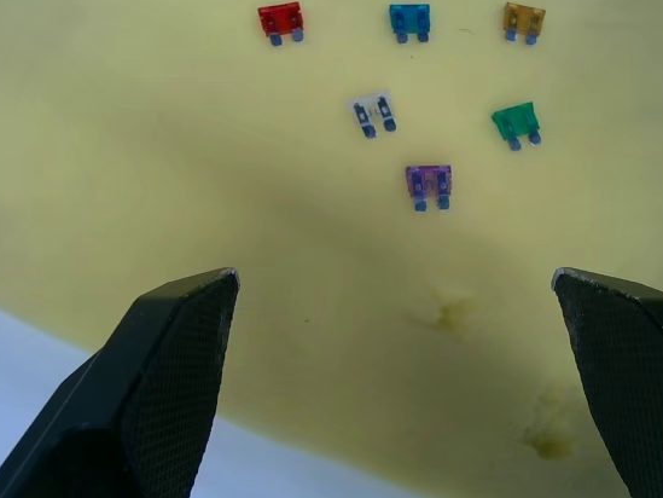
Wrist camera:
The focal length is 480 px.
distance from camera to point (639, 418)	7.2 cm.
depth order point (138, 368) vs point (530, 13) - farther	Point (530, 13).
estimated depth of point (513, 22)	21.4 cm.
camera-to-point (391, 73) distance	20.8 cm.
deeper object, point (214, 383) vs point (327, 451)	Point (327, 451).
